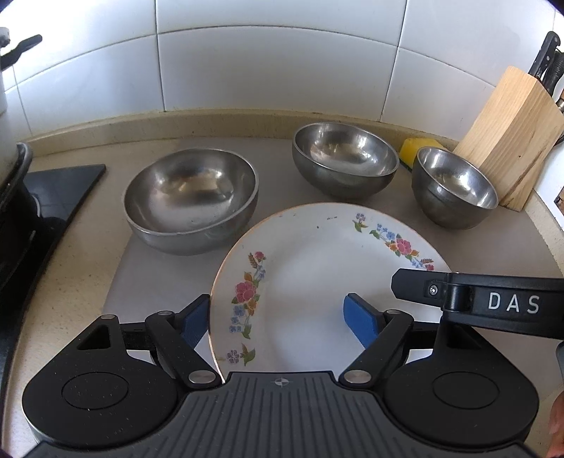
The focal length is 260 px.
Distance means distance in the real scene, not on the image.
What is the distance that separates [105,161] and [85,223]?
0.132 metres

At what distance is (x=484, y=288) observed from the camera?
68 mm

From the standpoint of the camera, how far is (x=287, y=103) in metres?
0.335

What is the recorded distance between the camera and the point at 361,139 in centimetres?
28.3

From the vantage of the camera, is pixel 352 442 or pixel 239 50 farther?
pixel 239 50

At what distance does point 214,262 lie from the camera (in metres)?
0.214

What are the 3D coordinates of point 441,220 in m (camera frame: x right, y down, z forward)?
(0.173, -0.019, 0.243)

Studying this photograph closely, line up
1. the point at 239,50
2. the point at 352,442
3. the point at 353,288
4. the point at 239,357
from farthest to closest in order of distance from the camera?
1. the point at 239,50
2. the point at 353,288
3. the point at 239,357
4. the point at 352,442

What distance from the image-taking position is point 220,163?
231 mm

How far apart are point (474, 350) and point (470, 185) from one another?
0.280 meters

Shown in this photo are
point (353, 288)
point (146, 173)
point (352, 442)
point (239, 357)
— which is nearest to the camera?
point (352, 442)

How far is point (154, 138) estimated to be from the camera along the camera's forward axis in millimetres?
351

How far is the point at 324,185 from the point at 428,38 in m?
0.276

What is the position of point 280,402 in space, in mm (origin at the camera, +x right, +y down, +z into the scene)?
(0, 38, 52)

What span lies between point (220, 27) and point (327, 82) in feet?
0.535

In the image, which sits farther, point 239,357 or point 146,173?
point 146,173

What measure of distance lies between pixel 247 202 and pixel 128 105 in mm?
305

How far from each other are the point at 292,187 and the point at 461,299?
22.9 cm

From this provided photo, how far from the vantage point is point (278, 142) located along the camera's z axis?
35.0cm

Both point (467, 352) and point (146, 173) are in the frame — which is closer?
point (467, 352)

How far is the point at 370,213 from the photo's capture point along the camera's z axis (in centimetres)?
18.8

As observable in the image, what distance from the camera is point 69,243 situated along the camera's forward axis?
0.215m

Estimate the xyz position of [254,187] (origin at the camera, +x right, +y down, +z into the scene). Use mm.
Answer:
(-19, -39, 200)
